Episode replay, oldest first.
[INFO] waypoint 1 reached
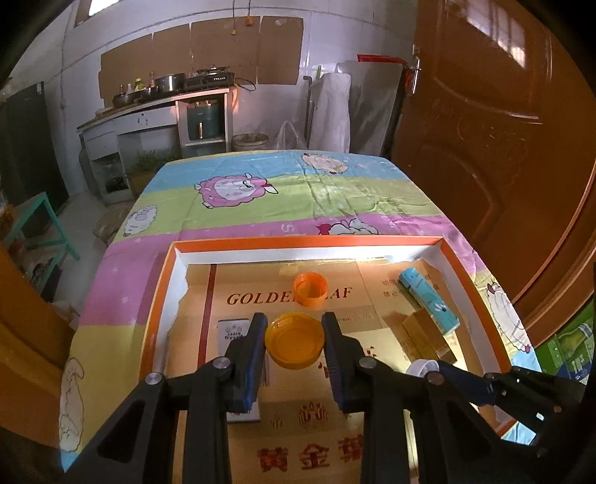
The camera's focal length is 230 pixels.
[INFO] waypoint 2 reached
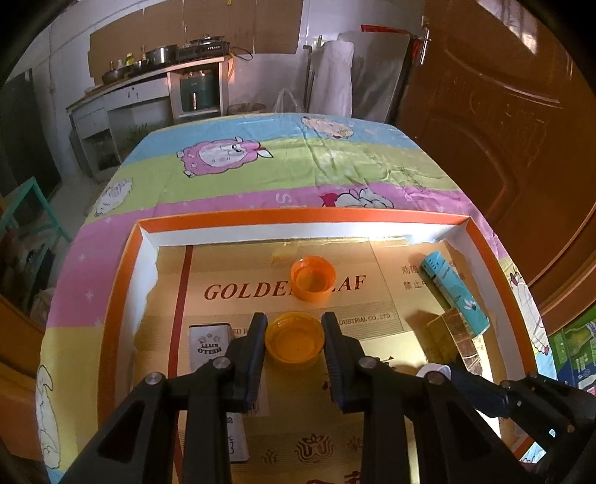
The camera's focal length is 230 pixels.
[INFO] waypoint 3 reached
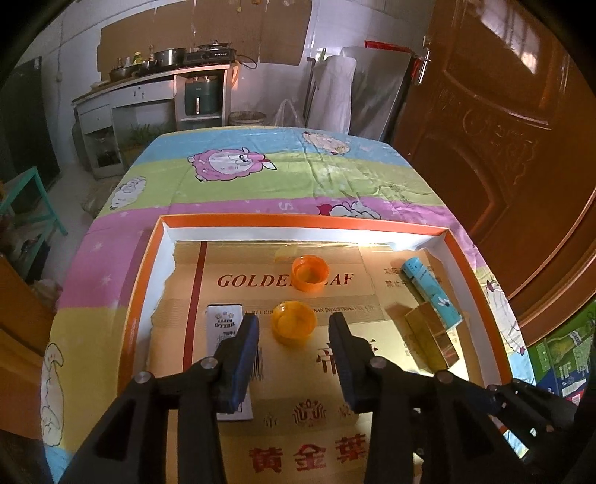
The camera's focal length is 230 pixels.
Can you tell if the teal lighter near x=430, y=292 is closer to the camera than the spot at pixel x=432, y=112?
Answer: yes
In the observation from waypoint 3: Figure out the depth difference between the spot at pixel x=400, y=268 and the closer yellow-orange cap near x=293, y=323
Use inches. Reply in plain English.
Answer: Close to 2.3 inches.
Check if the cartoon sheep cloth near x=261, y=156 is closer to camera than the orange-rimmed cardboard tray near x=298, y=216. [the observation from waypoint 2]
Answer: no
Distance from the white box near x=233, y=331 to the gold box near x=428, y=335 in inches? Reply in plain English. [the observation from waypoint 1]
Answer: Around 6.1 inches, point to point.
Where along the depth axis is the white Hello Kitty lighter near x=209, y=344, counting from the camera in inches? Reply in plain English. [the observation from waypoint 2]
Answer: It's 4.4 inches away.
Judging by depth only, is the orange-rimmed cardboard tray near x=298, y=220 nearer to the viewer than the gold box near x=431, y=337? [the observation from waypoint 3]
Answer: no
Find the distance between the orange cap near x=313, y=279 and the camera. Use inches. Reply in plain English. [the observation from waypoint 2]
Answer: Estimated at 6.0 inches.
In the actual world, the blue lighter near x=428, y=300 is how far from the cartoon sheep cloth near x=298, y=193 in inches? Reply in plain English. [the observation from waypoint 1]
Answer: It comes to 9.2 inches.
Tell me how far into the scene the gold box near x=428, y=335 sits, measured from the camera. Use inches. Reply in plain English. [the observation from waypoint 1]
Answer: The camera is 6.2 inches from the gold box near x=428, y=335.
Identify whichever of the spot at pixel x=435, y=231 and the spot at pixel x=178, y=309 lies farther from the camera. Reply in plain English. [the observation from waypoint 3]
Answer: The spot at pixel x=435, y=231, I'd say.
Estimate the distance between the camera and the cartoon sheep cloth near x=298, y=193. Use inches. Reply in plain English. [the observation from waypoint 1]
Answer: Approximately 13.1 inches.
